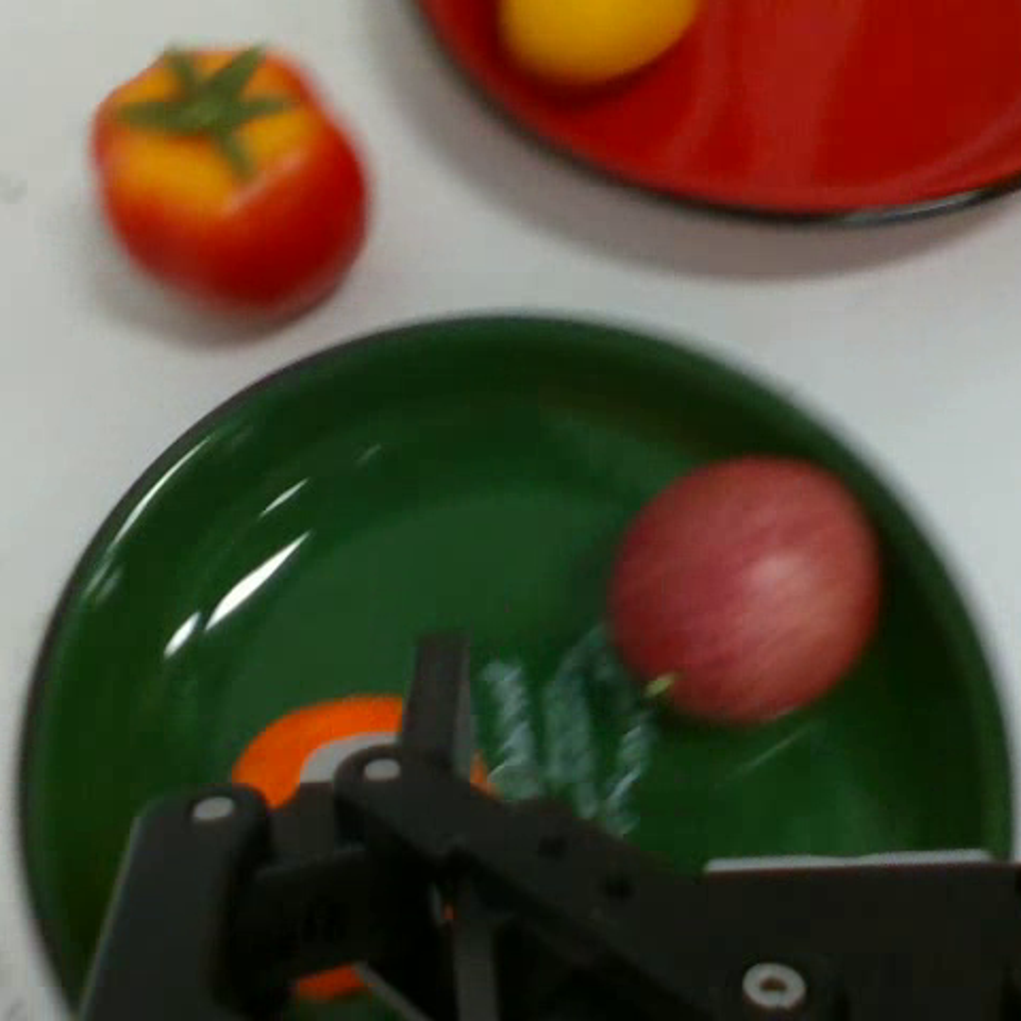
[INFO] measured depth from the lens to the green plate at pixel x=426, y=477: 336mm.
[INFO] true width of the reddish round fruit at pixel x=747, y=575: 62mm.
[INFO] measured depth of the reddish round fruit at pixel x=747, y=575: 281mm.
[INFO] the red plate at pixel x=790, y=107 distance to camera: 390mm.
